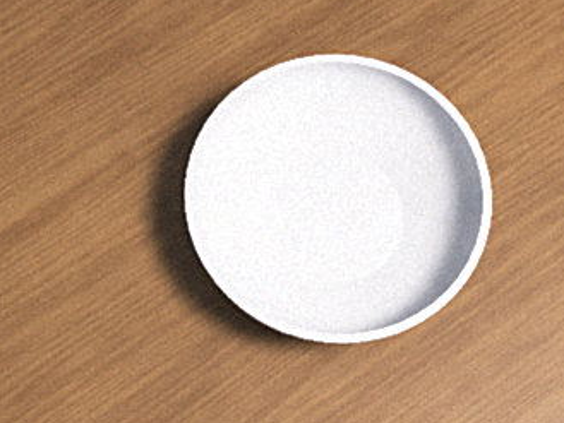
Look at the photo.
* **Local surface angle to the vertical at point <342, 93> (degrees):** 47°
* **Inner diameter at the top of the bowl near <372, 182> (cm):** 8.8 centimeters
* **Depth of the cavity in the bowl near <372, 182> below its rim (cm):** 2.1 centimeters
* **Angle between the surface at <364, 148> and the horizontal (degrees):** 23°
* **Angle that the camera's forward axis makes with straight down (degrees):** 20°
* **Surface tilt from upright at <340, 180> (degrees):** 90°
